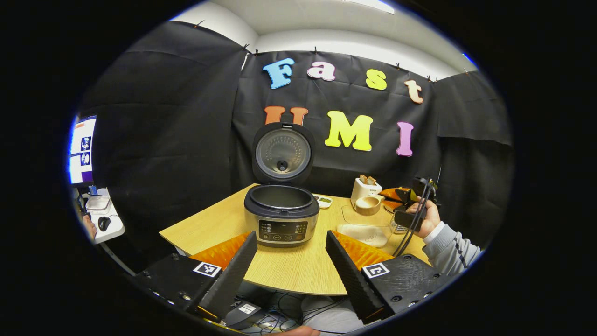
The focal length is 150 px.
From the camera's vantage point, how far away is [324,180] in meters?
1.03

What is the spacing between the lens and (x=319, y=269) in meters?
0.30

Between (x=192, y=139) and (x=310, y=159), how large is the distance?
2.478 feet

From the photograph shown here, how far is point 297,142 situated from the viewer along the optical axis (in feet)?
1.65

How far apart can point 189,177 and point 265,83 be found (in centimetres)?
94.9

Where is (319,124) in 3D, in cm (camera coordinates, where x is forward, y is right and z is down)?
(99.0, 14.6, -36.1)

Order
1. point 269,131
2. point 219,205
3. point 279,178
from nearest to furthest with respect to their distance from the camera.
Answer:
point 269,131, point 279,178, point 219,205

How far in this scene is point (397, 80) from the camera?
0.83m

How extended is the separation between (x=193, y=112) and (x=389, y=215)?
132.2 centimetres

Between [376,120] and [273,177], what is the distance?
904mm

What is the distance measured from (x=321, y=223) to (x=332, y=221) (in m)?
0.06

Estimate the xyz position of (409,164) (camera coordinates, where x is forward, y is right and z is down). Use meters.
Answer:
(0.939, 0.877, -0.048)

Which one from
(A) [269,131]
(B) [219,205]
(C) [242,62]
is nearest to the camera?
(A) [269,131]

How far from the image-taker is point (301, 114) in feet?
3.22

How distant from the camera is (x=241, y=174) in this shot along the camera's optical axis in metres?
1.06

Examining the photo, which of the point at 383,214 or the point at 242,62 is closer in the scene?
the point at 383,214

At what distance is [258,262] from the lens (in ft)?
1.01

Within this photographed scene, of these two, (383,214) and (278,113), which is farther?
(278,113)

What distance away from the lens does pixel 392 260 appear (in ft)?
0.22

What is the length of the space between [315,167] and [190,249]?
901mm

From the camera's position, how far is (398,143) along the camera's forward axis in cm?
91.5

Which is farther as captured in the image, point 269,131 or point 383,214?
point 383,214

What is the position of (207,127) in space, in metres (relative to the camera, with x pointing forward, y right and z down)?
(0.811, -0.601, -0.323)
